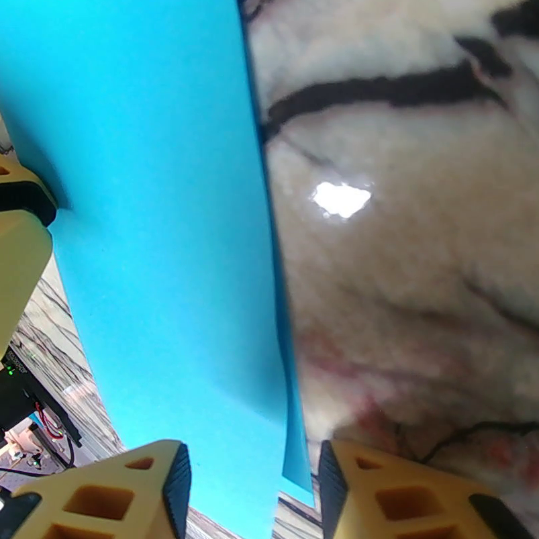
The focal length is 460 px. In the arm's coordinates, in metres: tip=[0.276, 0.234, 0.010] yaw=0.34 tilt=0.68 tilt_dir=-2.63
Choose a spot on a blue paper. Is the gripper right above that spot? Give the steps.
Blue paper: pixel (98, 2)
Going straight down, the gripper lands at: (294, 427)
Gap right in the picture: about -0.043 m
Gap up in the picture: about 0.086 m
Picture right, in the arm's axes = (cos(yaw), sin(yaw)) = (cos(0.34), sin(0.34)) = (0.943, 0.333)
Picture up, in the arm's axes = (-sin(yaw), cos(yaw)) = (-0.333, 0.943)
Move = gap right * picture right + gap up * picture up = -0.043 * (0.943, 0.333) + 0.086 * (-0.333, 0.943) = (-0.069, 0.067) m
New position = tip + move = (0.276, 0.234) + (-0.069, 0.067) = (0.207, 0.301) m
Length of the move = sqrt((-0.069)^2 + 0.067^2) = 0.096 m
Lined up (within 0.02 m)? 0.096 >= 0.02, so no
